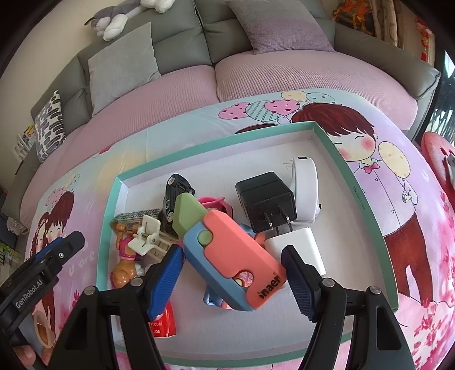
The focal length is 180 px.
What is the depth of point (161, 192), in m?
0.220
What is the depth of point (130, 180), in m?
0.233
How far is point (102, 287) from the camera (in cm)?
14.5
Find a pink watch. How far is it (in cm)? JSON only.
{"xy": [209, 202], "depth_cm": 16.5}
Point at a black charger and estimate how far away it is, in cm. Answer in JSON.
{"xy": [267, 202], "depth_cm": 13.5}
